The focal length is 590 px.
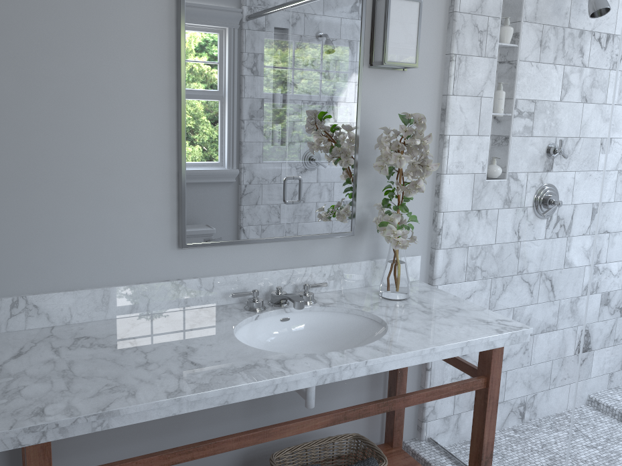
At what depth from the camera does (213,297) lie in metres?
2.12

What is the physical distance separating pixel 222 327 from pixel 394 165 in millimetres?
824

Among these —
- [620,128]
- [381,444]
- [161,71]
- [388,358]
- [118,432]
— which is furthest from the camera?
[620,128]

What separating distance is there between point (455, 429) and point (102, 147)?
154 inches

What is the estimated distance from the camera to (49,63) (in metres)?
1.75

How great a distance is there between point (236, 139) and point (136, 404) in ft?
3.20

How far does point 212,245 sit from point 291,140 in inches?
18.6

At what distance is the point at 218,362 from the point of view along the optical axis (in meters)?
1.66

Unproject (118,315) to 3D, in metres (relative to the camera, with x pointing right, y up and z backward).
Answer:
(-0.64, -0.27, -1.97)

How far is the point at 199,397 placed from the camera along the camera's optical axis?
1.48 m

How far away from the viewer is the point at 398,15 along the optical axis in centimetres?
217

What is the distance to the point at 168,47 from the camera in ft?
6.23

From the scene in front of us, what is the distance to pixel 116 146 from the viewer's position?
1883 mm

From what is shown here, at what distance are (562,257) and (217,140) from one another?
353 cm

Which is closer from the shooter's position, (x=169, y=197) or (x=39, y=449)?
(x=39, y=449)

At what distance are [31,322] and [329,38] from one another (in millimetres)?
1381

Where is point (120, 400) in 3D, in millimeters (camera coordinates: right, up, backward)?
(-458, -401, -1428)

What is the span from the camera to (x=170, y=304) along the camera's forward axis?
6.72 feet

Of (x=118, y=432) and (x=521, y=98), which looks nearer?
(x=118, y=432)

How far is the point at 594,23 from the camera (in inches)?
207

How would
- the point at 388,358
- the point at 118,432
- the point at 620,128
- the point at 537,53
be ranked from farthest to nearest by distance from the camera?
the point at 537,53 → the point at 620,128 → the point at 118,432 → the point at 388,358

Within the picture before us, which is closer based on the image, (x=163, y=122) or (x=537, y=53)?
(x=163, y=122)

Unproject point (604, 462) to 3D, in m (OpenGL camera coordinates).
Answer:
(1.88, -1.48, -3.82)
